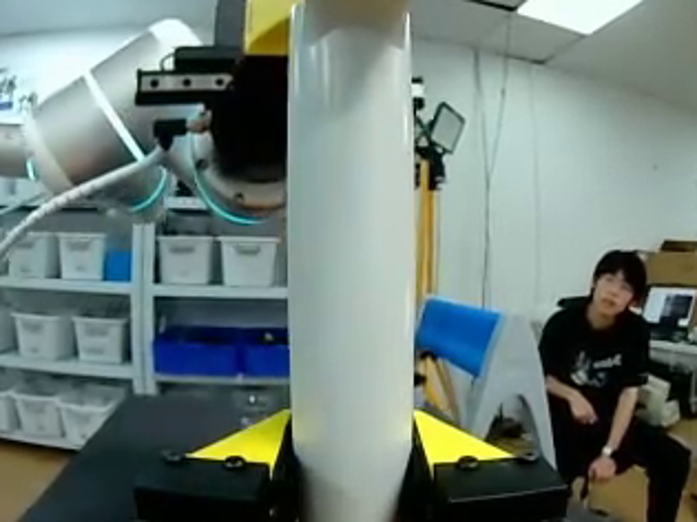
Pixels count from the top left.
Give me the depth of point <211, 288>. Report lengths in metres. ~2.14 m
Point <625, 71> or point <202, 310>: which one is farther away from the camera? point <625, 71>
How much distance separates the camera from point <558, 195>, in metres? ~3.12 m
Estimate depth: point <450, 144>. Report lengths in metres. ~2.24 m
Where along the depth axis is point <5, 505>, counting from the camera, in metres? ~1.39 m
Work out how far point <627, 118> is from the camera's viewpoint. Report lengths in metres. ~3.30 m
